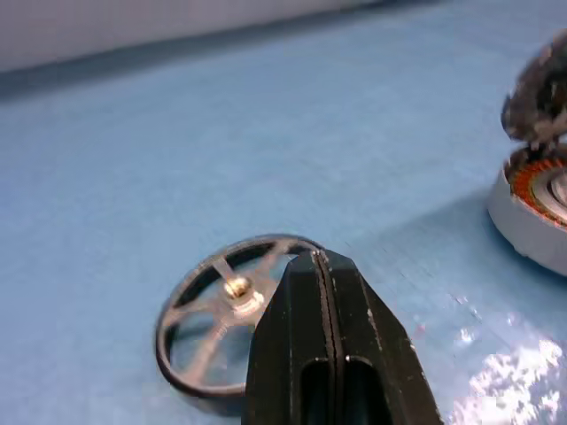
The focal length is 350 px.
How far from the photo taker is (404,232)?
230mm

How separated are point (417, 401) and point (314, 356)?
0.060 feet

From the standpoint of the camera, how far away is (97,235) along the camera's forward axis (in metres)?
0.232

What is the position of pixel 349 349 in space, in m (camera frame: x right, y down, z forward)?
(0.012, 0.024, 0.063)

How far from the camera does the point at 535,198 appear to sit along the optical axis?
0.199 metres

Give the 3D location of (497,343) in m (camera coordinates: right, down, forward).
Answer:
(0.107, 0.064, 0.173)

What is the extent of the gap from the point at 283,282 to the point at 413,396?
0.119 ft

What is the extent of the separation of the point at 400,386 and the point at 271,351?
23 mm

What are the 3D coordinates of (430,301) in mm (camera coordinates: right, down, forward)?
(80, 48, 191)

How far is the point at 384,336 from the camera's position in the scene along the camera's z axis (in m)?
0.065

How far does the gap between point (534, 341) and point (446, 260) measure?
5.9cm

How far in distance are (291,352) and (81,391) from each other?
0.140 meters

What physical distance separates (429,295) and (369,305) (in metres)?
0.139

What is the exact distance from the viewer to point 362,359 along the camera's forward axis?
0.061m

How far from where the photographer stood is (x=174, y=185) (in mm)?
271

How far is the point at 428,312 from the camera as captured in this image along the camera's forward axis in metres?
0.186

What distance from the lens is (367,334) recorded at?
65mm

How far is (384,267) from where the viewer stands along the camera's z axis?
0.208 meters
